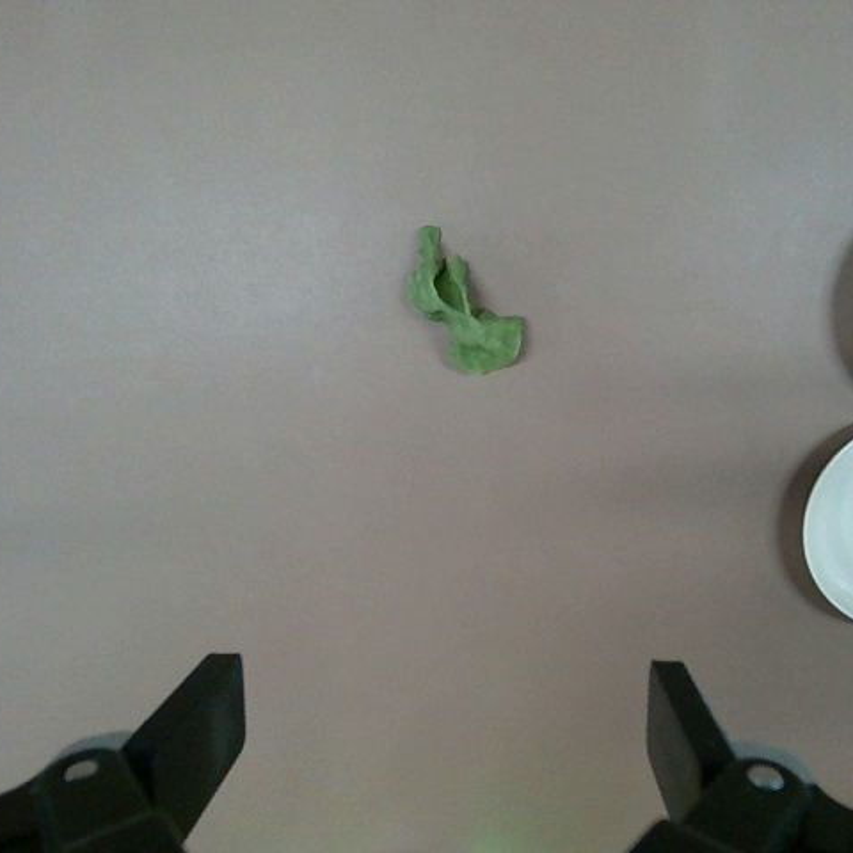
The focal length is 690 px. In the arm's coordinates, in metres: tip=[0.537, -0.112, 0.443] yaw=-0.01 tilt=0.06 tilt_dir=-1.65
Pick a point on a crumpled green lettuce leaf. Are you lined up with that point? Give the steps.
Crumpled green lettuce leaf: at (464, 320)
Going straight down, the gripper lands at: (481, 431)
Offset right in the picture: about -0.010 m
Offset up in the picture: about 0.096 m
Picture right, in the arm's axes = (cos(yaw), sin(yaw)) = (cos(-0.01), sin(-0.01)) = (1.000, -0.010)
Picture up, in the arm's axes = (-sin(yaw), cos(yaw)) = (0.010, 1.000)
Move = offset right * picture right + offset up * picture up = -0.010 * (1.000, -0.010) + 0.096 * (0.010, 1.000) = (-0.009, 0.096) m
Goal = tip + move = (0.537, -0.112) + (-0.009, 0.096) = (0.528, -0.016) m
Length of the move = sqrt((-0.009)^2 + 0.096^2) = 0.096 m
Lined up (within 0.02 m)? 0.096 >= 0.02, so no
